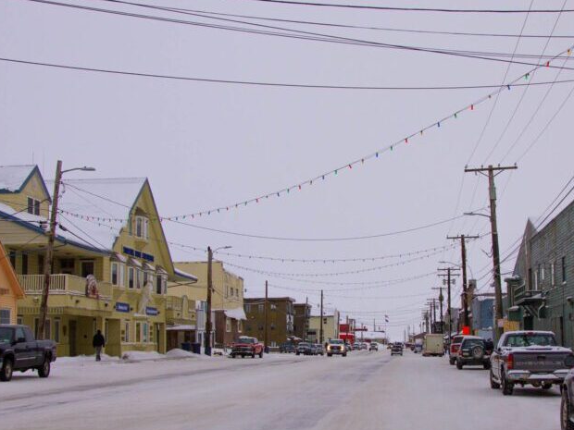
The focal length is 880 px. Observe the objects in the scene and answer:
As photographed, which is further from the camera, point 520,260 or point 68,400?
point 520,260

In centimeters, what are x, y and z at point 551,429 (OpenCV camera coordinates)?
(447, 363, 1458)

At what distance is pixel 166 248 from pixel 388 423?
188 ft

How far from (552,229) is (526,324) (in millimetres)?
14629

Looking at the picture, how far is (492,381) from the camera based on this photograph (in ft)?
83.7

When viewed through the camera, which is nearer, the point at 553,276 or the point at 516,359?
the point at 516,359

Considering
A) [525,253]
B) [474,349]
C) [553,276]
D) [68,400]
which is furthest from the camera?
[525,253]

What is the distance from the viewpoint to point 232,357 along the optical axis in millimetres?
73548

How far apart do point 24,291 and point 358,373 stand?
73.9ft

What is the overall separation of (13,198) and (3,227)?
333cm

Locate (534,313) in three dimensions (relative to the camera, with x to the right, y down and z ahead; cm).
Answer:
(1602, 635, 5585)

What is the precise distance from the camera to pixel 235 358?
2841 inches

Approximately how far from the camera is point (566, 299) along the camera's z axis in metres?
46.3

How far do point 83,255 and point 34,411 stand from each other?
40667mm

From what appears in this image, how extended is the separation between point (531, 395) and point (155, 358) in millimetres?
42635

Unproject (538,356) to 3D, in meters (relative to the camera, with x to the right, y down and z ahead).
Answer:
(6.45, 3.64, 22.15)

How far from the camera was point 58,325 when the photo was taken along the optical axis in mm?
57066

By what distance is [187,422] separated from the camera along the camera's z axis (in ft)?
51.1

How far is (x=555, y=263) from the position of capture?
49.4m

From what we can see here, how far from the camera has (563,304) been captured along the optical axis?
47.5 meters

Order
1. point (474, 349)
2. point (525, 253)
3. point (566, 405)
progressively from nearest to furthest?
point (566, 405) < point (474, 349) < point (525, 253)

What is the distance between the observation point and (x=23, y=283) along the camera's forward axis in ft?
172

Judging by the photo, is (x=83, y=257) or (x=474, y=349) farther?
(x=83, y=257)
